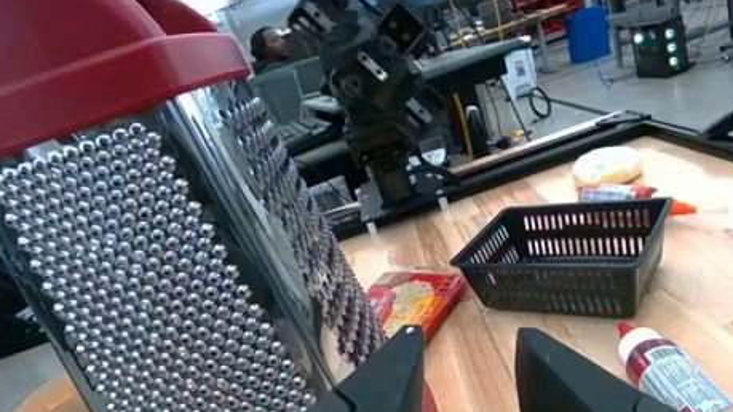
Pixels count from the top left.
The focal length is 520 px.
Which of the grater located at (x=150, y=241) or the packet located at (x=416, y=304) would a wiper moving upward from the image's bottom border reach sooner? the packet
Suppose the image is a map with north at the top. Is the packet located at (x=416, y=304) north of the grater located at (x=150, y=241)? no
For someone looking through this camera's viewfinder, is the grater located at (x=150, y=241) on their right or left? left
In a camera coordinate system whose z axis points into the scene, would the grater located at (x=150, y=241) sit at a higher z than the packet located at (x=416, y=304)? no
